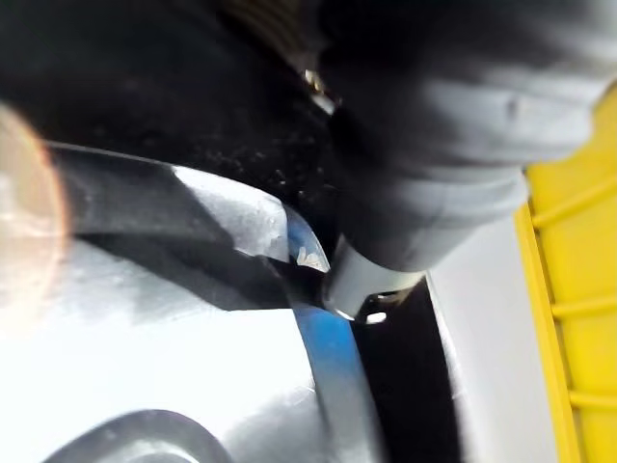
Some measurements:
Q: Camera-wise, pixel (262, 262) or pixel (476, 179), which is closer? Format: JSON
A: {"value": "pixel (476, 179)"}
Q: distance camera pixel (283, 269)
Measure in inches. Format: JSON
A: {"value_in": 4.8}
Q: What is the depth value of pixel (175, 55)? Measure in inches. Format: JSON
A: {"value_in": 4.1}
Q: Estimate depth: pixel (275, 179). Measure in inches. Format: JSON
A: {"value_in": 4.6}
